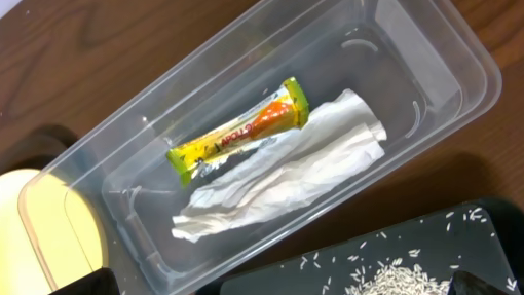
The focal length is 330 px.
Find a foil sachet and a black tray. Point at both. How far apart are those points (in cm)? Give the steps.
Foil sachet: pixel (240, 137), depth ≈ 29.2 cm
Black tray: pixel (496, 241), depth ≈ 26.8 cm
Offset across the image ≈ 22.7 cm
Depth offset = 29.2 − 26.8 = 2.4 cm
Straight-line distance = √(offset across the image² + depth offset²) = √(22.7² + 2.4²) = 22.8 cm
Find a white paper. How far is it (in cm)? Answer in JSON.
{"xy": [282, 179], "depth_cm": 28.4}
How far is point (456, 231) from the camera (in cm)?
27.5
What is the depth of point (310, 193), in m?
0.280
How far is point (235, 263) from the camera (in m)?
0.316
